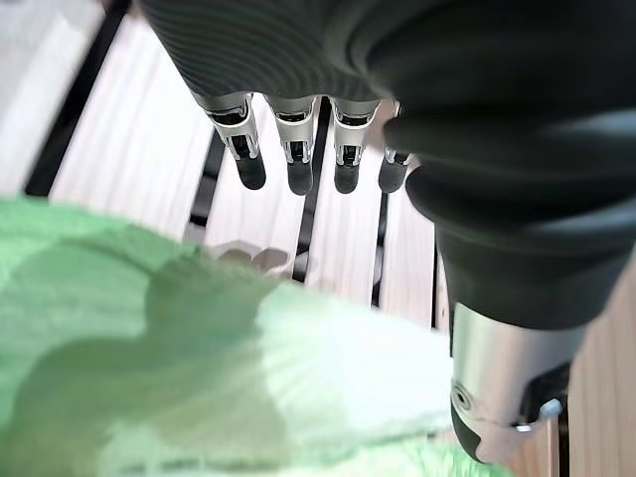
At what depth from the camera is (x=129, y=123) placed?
197mm

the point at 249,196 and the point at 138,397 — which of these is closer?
the point at 138,397

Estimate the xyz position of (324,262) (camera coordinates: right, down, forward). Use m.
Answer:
(0.000, 0.005, 0.263)

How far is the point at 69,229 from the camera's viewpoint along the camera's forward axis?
17.2 centimetres

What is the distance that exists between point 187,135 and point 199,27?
6.67 inches

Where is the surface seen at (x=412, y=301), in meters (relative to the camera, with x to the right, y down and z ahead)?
(0.089, 0.045, 0.315)

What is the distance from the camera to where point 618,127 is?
4.4 centimetres

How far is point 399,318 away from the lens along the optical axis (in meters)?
0.300

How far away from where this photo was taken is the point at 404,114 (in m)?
0.061

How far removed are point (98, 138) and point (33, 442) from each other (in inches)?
6.48

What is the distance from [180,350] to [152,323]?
0.023 m

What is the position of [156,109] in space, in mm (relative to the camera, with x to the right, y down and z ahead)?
(-111, -97, 206)

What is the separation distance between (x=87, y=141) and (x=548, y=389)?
0.791 ft

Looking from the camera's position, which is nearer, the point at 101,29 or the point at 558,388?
the point at 558,388

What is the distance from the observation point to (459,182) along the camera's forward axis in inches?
2.34

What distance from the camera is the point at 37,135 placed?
0.557ft

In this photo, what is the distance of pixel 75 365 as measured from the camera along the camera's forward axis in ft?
0.541

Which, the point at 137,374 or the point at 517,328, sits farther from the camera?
the point at 137,374

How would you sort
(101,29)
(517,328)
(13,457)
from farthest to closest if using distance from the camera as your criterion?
(101,29)
(13,457)
(517,328)

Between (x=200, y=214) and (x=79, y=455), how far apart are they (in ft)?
0.480

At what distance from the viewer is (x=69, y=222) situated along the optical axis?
0.172 metres

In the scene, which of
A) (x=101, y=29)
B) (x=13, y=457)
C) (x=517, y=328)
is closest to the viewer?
(x=517, y=328)

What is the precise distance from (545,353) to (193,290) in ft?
0.625
